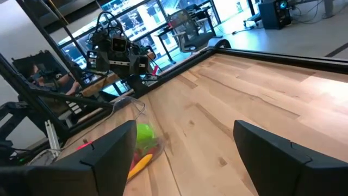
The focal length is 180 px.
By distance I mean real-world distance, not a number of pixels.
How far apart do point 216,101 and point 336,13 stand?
298.6 centimetres

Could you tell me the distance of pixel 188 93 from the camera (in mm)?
555

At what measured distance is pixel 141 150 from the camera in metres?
0.369

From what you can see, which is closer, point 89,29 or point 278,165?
point 278,165

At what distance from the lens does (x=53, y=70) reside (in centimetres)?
161.4

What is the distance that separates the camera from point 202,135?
1.181ft

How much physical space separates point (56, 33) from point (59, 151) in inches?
134.16

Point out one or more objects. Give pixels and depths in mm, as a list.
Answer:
- tupperware (147,142): 379 mm

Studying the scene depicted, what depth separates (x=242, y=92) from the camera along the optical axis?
421 millimetres

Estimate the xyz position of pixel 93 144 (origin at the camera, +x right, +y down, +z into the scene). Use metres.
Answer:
(-0.033, 0.019, 0.073)

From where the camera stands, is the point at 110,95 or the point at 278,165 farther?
the point at 110,95

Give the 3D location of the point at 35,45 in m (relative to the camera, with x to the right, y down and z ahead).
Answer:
(-2.073, -0.770, 2.645)

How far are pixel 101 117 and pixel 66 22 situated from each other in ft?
11.100

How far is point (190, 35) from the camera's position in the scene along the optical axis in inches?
108.32

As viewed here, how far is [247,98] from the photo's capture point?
1.293ft

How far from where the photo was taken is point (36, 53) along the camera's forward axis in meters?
2.667

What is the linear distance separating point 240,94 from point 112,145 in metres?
0.400

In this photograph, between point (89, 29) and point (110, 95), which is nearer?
point (110, 95)
